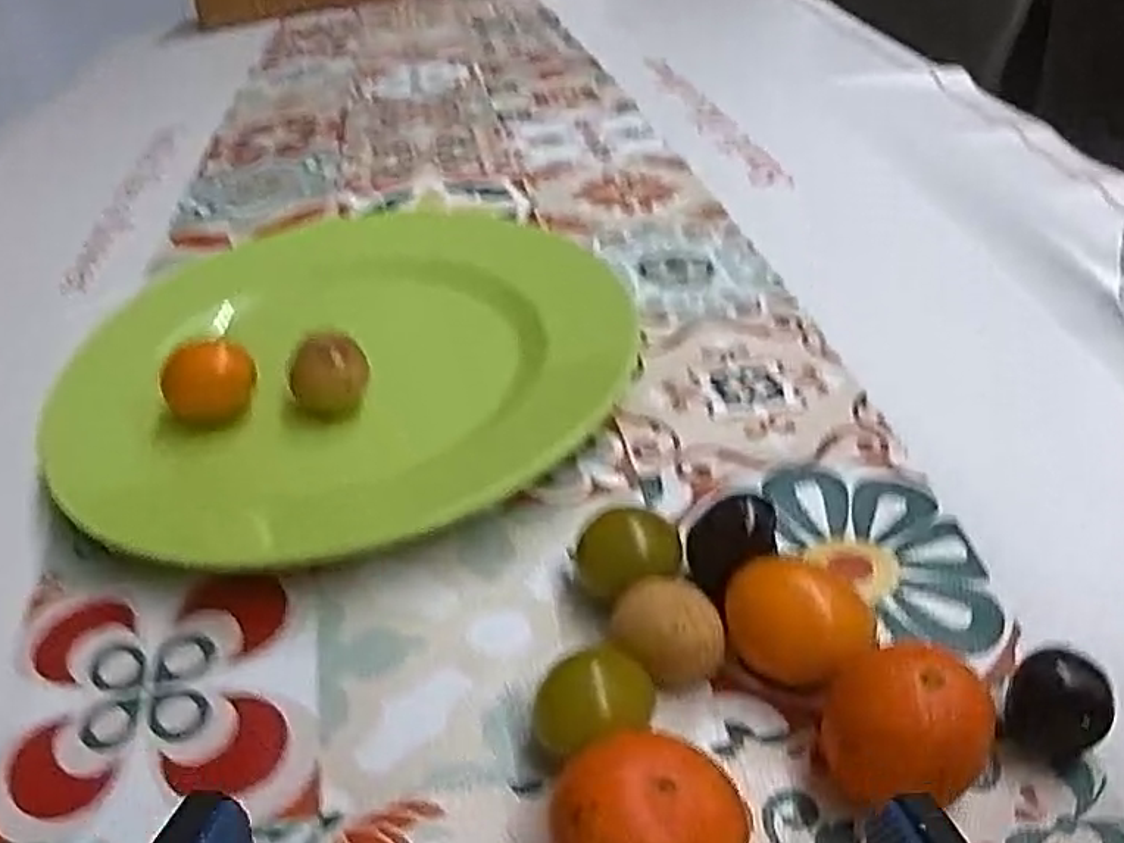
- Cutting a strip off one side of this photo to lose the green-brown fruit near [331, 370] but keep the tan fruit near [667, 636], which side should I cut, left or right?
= left
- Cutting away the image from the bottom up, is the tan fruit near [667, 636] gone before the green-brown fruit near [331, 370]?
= yes
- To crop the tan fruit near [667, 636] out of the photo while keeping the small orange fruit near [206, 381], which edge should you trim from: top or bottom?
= bottom
